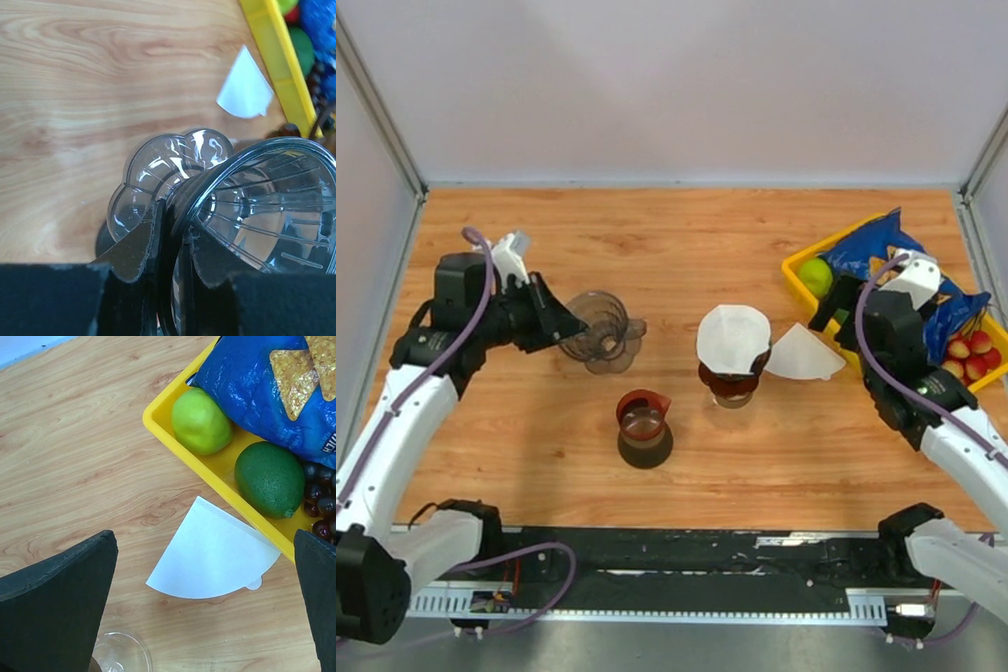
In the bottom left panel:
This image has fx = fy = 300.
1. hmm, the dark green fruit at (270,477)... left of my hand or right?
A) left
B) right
B
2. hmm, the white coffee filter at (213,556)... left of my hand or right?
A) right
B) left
A
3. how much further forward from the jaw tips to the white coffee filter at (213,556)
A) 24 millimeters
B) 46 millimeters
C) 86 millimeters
C
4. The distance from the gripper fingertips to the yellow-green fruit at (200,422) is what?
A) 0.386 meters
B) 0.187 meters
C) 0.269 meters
B
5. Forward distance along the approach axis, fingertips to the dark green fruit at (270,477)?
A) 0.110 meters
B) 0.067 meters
A
